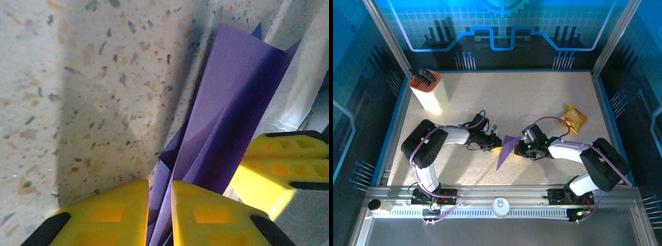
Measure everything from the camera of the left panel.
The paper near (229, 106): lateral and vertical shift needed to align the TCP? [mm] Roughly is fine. Right 34mm, up 26mm.
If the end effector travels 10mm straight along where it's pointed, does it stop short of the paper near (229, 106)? Yes.
